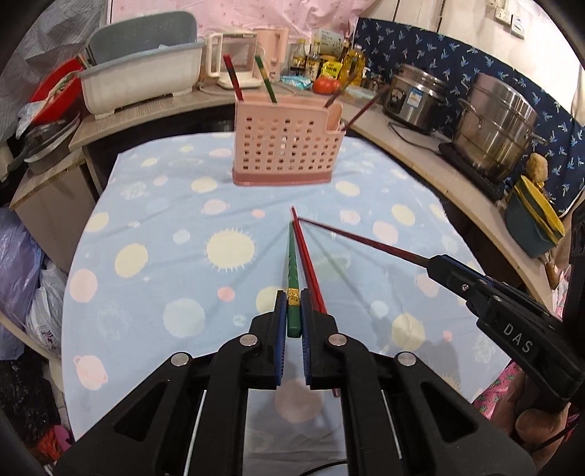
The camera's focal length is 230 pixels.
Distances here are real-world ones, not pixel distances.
[INFO] straight-line distance the point at (415, 181) to the point at (165, 353): 61.4 cm.
[INFO] further back: the white dish tub located at (143, 81) or the point at (402, 88): The point at (402, 88).
[INFO] blue dotted cloth (x, y): (165, 256)
[INFO] camera depth of the pink perforated holder located at (287, 150): 34.3 cm.
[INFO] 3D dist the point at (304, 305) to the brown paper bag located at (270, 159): Not in this picture.
